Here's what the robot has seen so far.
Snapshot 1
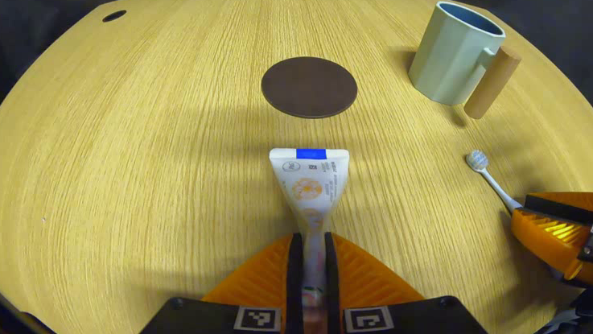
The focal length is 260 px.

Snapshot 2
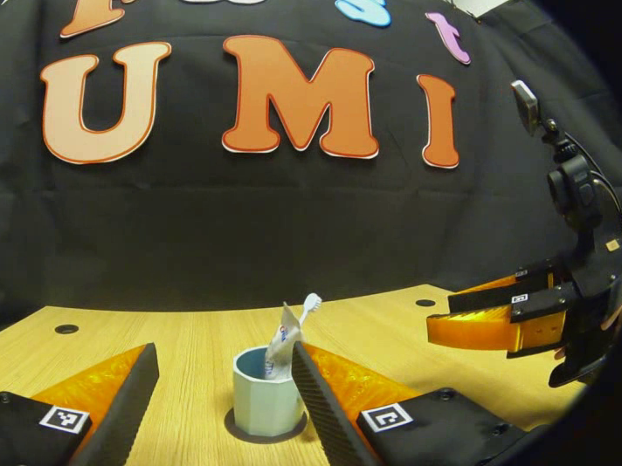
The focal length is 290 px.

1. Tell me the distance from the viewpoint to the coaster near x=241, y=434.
0.243 m.
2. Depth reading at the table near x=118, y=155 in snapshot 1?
0.180 m.
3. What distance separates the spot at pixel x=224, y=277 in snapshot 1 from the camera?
0.141 m.
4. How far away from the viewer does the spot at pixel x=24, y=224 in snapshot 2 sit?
0.402 m.
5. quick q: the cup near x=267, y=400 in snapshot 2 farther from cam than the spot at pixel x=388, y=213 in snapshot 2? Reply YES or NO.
NO.
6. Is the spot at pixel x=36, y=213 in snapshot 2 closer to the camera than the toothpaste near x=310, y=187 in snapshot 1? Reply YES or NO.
NO.
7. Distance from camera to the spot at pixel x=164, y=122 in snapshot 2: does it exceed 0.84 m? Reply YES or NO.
NO.
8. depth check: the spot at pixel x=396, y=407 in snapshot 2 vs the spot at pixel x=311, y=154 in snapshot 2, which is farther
The spot at pixel x=311, y=154 in snapshot 2.
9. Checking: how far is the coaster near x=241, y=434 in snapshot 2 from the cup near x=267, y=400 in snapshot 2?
0.090 m.
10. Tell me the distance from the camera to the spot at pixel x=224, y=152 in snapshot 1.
0.188 m.
